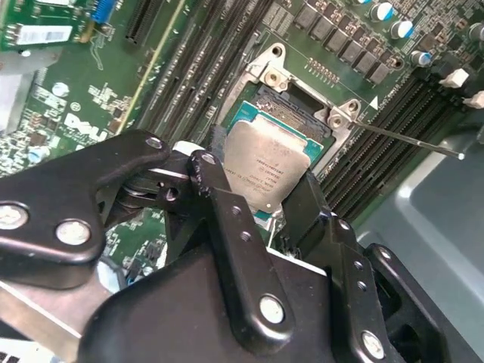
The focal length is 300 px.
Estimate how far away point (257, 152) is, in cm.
14.2
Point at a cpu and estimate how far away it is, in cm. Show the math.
Pixel: (271, 162)
Edge pixels: (226, 141), (296, 184)
Apparent size = √((296 − 226)² + (184 − 141)²) = 82 px
Physical size ≈ 4.1 cm
Depth = focal length × physical size ÷ apparent size = 300 × 4.1 ÷ 82 = 15.0 cm
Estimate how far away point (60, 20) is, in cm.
12.3
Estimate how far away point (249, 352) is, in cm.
5.8
